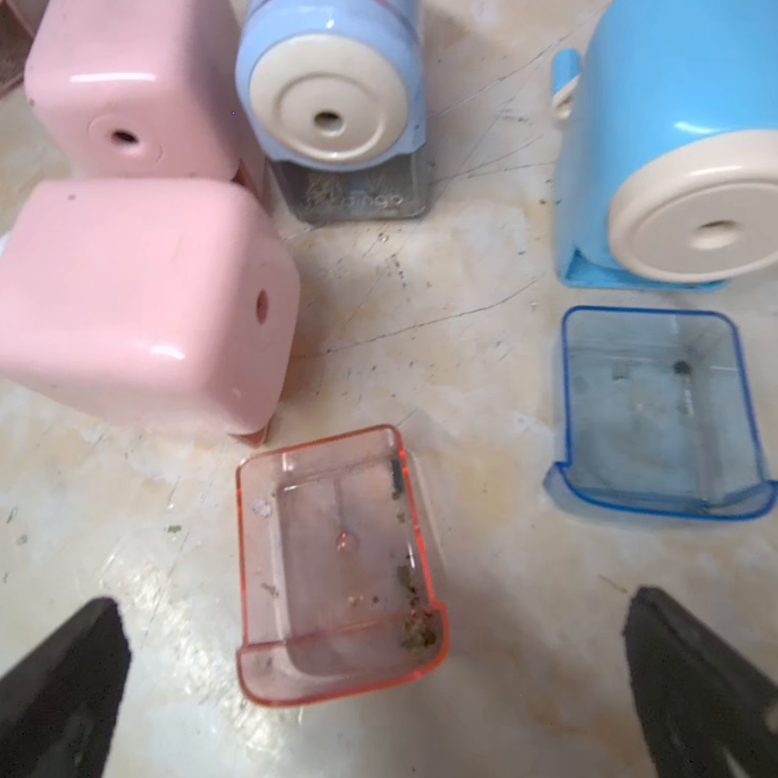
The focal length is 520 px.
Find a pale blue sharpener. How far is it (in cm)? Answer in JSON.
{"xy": [329, 46], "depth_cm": 13.9}
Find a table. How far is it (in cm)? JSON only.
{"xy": [507, 687], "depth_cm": 15.4}
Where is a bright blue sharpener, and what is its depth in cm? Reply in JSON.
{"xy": [699, 119], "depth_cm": 12.2}
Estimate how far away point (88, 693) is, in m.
0.086
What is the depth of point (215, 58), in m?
0.174
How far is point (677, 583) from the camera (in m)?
0.158
